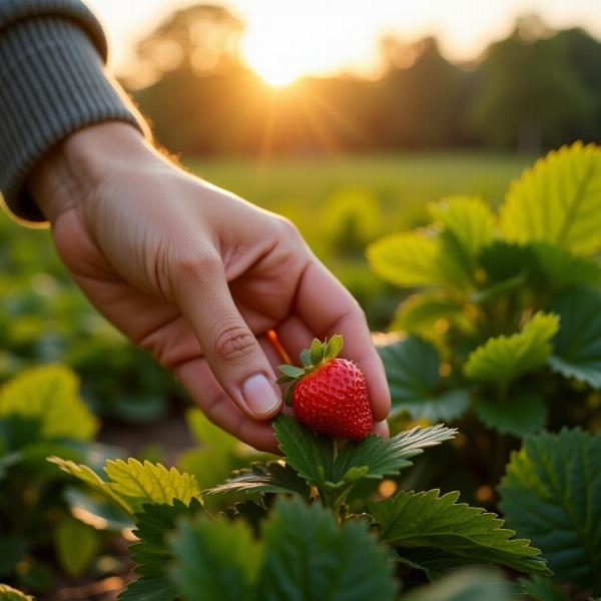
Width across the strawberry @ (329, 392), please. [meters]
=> Roughly 0.030 m.
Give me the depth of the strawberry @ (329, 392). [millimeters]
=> Roughly 443 mm.
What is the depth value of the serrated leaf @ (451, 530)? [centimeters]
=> About 41.0 cm.
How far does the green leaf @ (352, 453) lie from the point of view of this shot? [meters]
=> I'd estimate 0.438 m.
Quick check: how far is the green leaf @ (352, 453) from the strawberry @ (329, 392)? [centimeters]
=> approx 2.4 cm
